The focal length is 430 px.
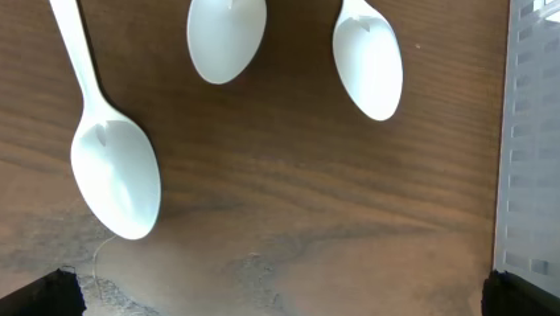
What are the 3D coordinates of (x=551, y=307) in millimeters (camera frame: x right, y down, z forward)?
(47, 26, 74)

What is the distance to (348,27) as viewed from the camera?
0.737ft

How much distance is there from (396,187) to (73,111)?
0.551 feet

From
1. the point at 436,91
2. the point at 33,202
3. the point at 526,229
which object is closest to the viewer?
the point at 33,202

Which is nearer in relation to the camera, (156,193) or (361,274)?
(156,193)

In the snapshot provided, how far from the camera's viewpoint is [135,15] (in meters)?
0.209

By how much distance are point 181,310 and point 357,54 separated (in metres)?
0.155

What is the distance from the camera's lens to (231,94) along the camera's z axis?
0.216m

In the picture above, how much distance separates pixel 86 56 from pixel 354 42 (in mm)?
134

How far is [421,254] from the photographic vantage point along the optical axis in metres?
0.233

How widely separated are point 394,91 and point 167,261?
0.145 meters

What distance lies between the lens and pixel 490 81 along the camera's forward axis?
246 mm

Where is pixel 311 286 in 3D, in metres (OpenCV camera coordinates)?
(0.016, 0.065, 0.221)

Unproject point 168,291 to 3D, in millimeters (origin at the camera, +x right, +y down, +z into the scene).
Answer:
(-54, 64, 208)

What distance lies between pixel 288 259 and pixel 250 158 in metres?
0.055

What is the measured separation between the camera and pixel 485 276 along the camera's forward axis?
24.0 centimetres

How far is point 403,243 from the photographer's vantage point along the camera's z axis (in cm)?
23.1

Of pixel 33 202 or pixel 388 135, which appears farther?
pixel 388 135

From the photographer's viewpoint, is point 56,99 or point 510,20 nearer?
point 56,99

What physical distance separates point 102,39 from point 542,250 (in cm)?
23.4

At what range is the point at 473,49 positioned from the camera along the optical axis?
245 millimetres

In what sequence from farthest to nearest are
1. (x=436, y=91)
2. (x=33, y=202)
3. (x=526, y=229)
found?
(x=436, y=91) → (x=526, y=229) → (x=33, y=202)

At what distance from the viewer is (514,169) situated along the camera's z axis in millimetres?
232
